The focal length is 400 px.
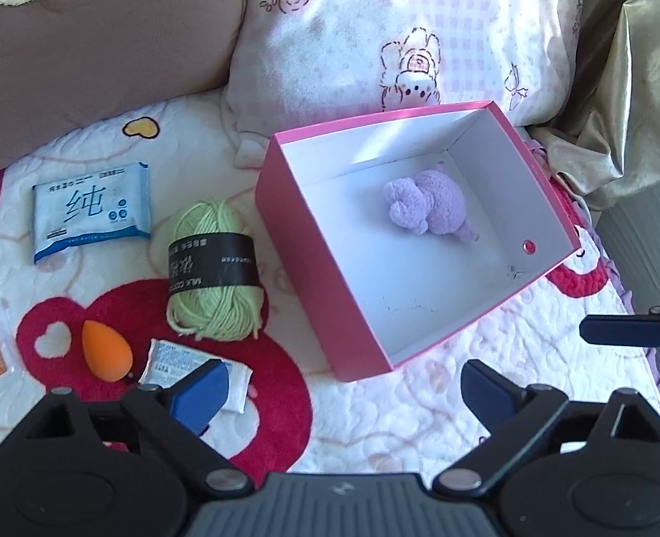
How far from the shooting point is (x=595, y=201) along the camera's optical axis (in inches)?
24.23

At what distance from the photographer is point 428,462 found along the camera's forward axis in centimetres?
34.1

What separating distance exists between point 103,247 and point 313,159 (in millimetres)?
215

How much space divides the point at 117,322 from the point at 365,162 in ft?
0.99

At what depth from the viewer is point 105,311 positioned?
0.31 meters

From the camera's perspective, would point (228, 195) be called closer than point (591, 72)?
Yes

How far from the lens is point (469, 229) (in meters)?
0.43

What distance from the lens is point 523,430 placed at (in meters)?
0.07

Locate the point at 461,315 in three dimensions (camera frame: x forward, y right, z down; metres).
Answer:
(0.422, 0.145, 0.052)

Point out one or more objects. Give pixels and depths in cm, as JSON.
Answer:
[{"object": "pink box", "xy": [316, 284], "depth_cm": 32.1}, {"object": "green yarn", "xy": [214, 273], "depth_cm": 29.0}]

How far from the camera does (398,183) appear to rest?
0.41 m

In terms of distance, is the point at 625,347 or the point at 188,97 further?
the point at 625,347

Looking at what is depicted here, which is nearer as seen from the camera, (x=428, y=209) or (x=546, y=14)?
(x=428, y=209)

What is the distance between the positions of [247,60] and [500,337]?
1.338 ft

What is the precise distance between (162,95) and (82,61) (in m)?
0.12

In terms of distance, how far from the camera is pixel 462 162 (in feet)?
1.61

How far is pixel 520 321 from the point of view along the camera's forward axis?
43.9cm

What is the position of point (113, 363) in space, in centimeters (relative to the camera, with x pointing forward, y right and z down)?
(27.4, -17.1, 7.5)
